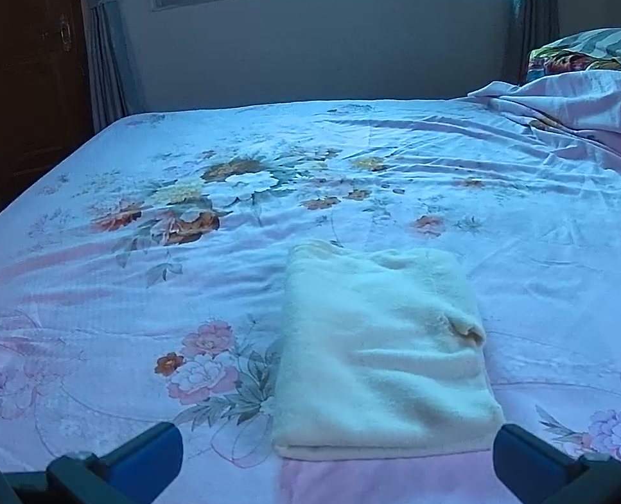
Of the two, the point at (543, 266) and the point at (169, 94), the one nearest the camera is the point at (543, 266).
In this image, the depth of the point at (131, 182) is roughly 931 mm.
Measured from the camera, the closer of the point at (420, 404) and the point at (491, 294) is the point at (420, 404).
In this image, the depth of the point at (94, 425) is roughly 382 mm.
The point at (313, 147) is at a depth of 998 mm.
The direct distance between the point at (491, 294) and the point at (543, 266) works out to 101 mm.
